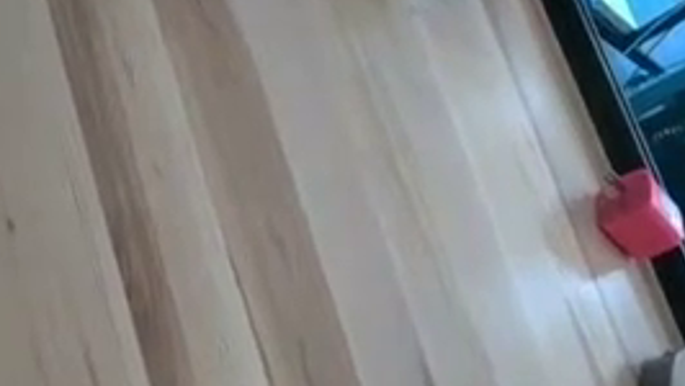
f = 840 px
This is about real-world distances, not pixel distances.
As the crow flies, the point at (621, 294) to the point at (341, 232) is 24.0 cm.
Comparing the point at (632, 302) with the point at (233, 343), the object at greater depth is the point at (632, 302).
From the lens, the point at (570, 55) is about 59.1 cm away.
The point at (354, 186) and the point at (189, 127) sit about 8.2 cm from each other.
